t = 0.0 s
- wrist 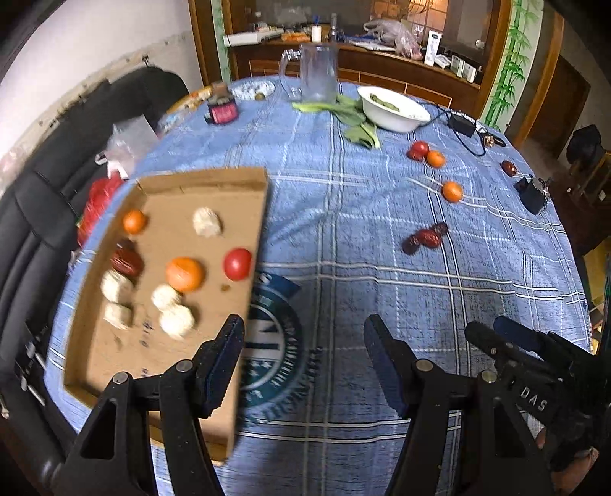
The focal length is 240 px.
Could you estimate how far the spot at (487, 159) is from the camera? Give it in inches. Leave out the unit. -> 14.6
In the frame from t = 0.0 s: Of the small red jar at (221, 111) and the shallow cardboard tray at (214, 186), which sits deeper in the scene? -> small red jar
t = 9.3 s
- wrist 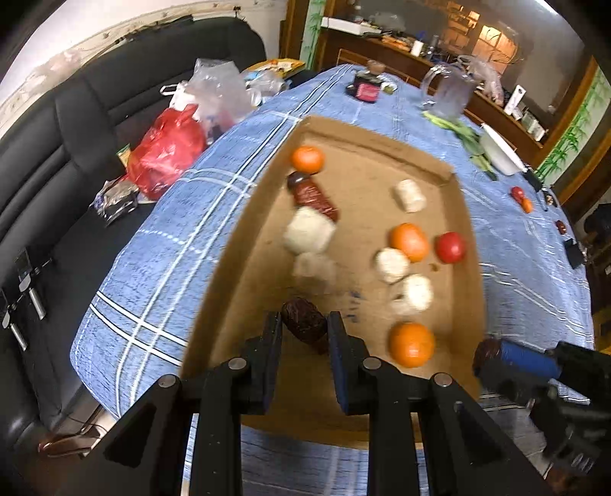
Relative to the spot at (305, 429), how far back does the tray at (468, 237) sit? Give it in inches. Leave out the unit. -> 3.6
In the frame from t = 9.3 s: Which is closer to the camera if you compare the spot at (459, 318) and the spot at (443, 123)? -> spot at (459, 318)
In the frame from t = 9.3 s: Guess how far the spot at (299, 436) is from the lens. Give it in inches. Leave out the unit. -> 3.7
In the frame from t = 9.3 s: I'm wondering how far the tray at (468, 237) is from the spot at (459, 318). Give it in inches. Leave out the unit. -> 3.4
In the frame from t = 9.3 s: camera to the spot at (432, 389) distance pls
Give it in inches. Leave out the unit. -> 2.4
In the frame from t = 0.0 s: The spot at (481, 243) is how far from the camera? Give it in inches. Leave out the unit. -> 10.3
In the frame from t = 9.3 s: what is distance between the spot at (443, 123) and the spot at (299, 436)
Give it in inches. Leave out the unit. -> 23.0
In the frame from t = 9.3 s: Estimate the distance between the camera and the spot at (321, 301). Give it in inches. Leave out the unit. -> 6.7
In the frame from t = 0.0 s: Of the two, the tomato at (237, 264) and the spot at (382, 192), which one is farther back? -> spot at (382, 192)
